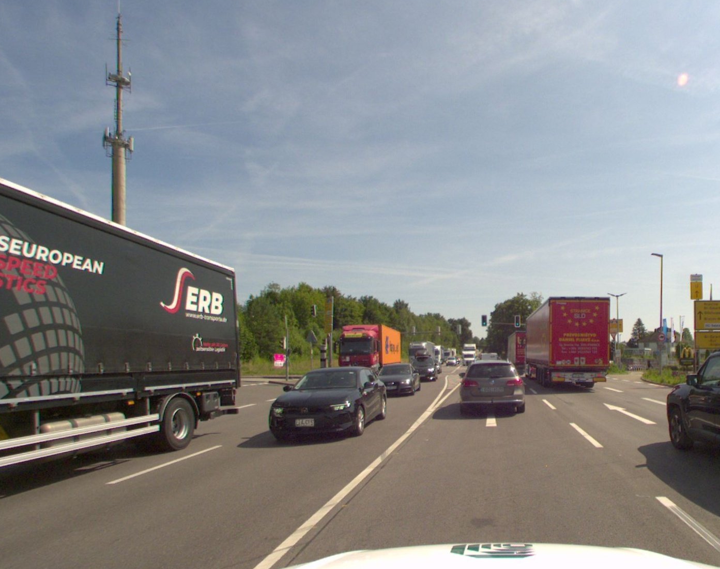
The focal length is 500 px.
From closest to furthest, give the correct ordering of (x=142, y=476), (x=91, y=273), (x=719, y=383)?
1. (x=719, y=383)
2. (x=142, y=476)
3. (x=91, y=273)

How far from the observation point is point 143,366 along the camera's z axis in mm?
9541

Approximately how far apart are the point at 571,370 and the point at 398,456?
17.8 meters

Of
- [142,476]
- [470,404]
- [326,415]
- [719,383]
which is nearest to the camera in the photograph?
[719,383]

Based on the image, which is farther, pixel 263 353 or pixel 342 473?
pixel 263 353

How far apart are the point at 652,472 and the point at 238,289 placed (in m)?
10.5

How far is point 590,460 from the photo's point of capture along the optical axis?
6385 millimetres

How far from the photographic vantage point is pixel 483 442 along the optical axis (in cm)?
845

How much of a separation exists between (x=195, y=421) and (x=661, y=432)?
31.2ft

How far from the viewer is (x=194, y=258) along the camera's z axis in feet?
38.4

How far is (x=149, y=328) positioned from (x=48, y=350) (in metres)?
2.13

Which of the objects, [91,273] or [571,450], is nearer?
[571,450]

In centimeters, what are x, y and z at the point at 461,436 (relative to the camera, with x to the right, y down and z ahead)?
(198, 291, 935)

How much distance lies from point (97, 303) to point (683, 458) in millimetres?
9087

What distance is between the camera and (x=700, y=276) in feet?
72.2

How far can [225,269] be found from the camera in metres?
13.0

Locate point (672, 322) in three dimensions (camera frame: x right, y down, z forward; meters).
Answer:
(46.09, 4.98, 65.79)

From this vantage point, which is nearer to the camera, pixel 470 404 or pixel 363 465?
pixel 363 465

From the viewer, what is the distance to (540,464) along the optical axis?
639cm

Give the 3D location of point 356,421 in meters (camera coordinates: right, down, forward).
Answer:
(-0.01, 2.83, 10.53)

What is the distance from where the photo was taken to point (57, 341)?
26.5 ft

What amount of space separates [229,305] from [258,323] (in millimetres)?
51396

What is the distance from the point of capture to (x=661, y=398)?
15.4 meters
